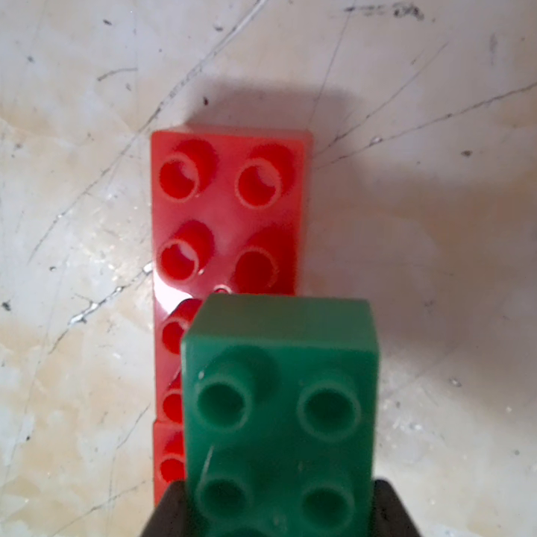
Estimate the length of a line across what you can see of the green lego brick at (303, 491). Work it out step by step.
Actual size: about 3.0 cm
Edge pixels: (189, 487), (371, 494)
Apparent size = sqrt((371 - 189)^2 + (494 - 487)^2) = 182 px
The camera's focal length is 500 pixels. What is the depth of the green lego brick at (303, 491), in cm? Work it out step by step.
Depth = focal length * actual size / apparent size = 500 * 3.0 / 182 = 8.2 cm
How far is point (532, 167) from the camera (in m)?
0.11
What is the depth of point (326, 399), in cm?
8.2
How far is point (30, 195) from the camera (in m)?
0.14
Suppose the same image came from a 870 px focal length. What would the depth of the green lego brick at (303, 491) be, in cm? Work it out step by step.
Depth = focal length * actual size / apparent size = 870 * 3.0 / 182 = 14.3 cm
